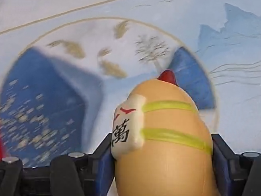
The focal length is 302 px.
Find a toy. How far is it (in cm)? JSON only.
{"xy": [166, 162], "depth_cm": 11.3}
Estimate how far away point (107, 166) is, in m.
0.12
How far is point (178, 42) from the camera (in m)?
0.39
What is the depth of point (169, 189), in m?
0.11
